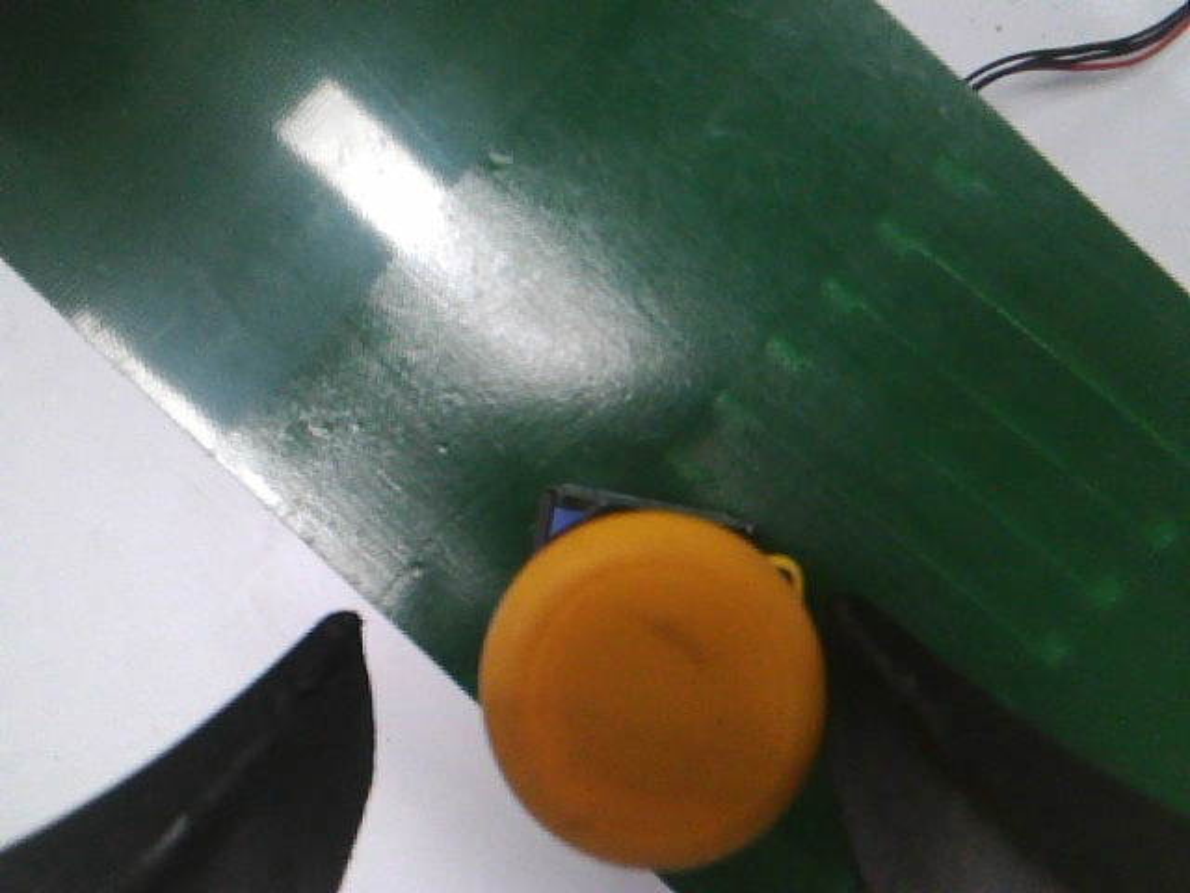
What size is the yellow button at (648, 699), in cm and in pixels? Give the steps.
True size: about 4.1 cm
Edges: (578, 845), (730, 532)
Apparent size = sqrt((730 - 578)^2 + (845 - 532)^2) = 348 px
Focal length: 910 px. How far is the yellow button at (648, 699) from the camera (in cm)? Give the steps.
Depth = focal length * true size / apparent size = 910 * 4.1 / 348 = 10.7 cm
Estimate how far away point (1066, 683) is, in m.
0.17
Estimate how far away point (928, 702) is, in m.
0.09
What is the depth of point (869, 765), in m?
0.10
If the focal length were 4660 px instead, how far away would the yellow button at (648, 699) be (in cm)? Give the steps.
Depth = focal length * true size / apparent size = 4660 * 4.1 / 348 = 54.9 cm
